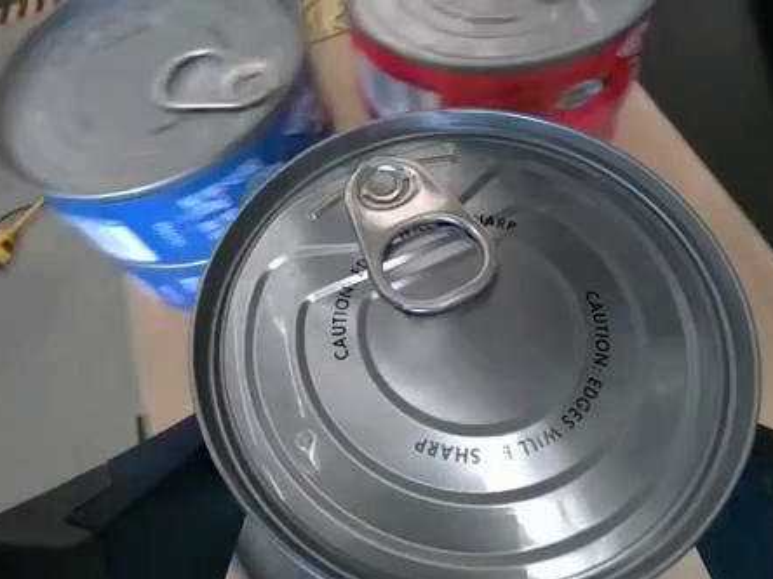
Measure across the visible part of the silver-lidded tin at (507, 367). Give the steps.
Real span ≈ 7.8 cm
Edge pixels: (195, 371), (756, 364)
Span in the image = sqrt((756 - 195)^2 + (371 - 364)^2) = 561 px
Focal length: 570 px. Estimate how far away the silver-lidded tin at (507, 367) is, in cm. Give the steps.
Distance = focal length * real span / span in the image = 570 * 7.8 / 561 = 7.9 cm
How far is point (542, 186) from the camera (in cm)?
8.6
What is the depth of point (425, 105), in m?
0.15
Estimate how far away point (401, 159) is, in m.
0.09
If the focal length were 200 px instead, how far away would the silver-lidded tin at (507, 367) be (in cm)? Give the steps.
Distance = focal length * real span / span in the image = 200 * 7.8 / 561 = 2.8 cm
